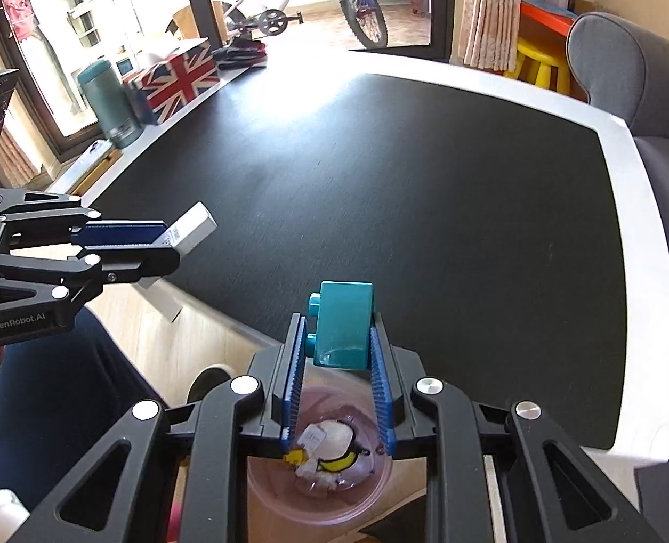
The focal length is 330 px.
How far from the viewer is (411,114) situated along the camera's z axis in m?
0.388

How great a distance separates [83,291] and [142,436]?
0.290 ft

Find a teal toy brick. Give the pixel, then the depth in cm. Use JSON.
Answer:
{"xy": [344, 324], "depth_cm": 11.5}

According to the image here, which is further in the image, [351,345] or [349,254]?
[349,254]

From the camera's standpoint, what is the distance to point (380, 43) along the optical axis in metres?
1.468

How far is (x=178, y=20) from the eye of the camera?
1.145 m

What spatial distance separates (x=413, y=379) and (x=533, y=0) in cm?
160.8

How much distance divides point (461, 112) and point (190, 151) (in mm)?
379

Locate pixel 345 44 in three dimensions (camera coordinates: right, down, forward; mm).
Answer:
(56, -1156, 1389)

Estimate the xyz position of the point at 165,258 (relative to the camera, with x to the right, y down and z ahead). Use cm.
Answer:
(-8.7, -0.6, 15.4)

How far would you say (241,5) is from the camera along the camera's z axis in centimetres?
120.6

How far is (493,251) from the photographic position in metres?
0.261

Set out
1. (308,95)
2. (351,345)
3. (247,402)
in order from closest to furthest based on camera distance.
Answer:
(247,402) → (351,345) → (308,95)

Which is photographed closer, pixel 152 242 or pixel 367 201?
pixel 152 242

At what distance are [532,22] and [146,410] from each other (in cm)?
172.0

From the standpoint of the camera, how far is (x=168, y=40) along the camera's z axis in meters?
0.438

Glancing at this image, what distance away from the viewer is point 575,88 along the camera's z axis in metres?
1.038

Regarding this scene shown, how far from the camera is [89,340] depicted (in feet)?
0.868
